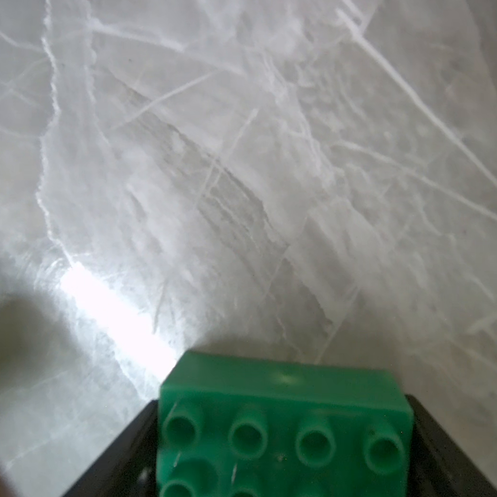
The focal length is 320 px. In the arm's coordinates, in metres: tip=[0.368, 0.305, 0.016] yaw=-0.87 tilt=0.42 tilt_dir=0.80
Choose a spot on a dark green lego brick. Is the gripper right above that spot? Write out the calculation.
Dark green lego brick: at (283, 438)
Where the gripper would land: (275, 418)
Error right in the picture: about 0.003 m
Error up in the picture: about 0.005 m, after correcting for the viewing angle (in raw pixels, the point is below the landing spot)
Picture right, in the arm's axes = (cos(yaw), sin(yaw)) = (cos(-0.87), sin(-0.87)) = (0.645, -0.764)
Picture up, in the arm's axes = (-sin(yaw), cos(yaw)) = (0.764, 0.645)
Move = error right * picture right + error up * picture up = 0.003 * (0.645, -0.764) + 0.005 * (0.764, 0.645) = (0.006, 0.001) m
New position = tip + move = (0.368, 0.305) + (0.006, 0.001) = (0.374, 0.306) m
Length of the move = sqrt(0.006^2 + 0.001^2) = 0.006 m
Lined up (within 0.02 m)? 0.006 < 0.02, so yes
